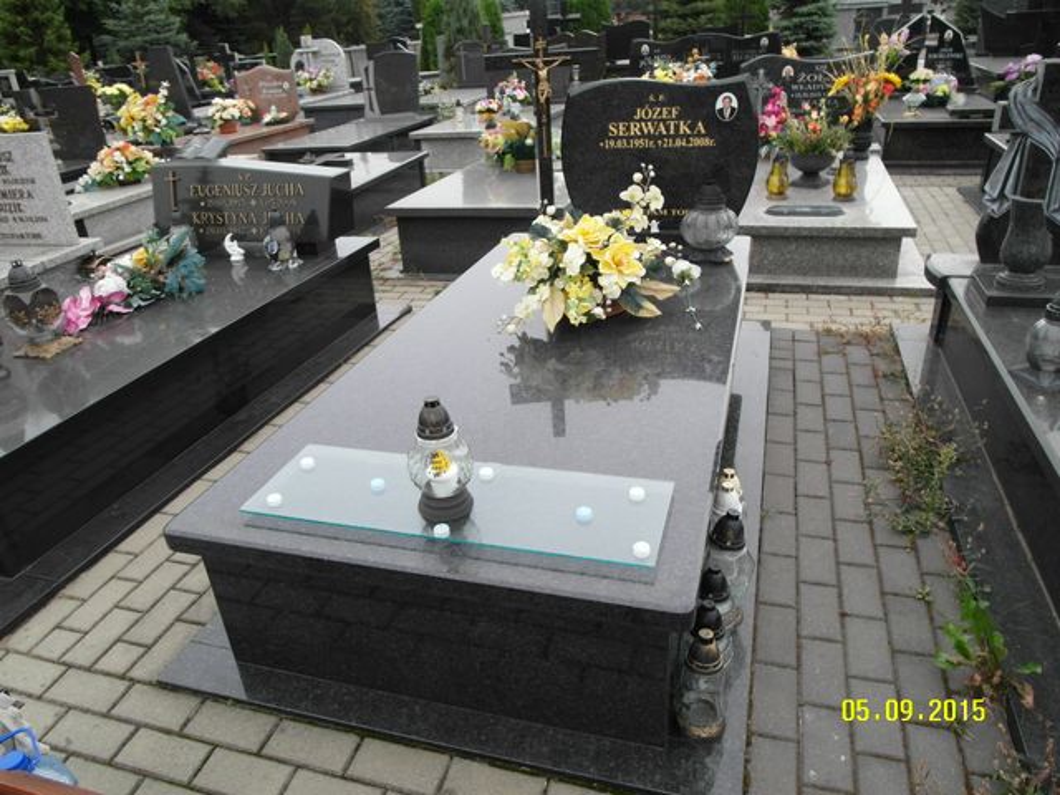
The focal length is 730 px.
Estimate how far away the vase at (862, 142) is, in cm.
481.5
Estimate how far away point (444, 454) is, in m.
1.29
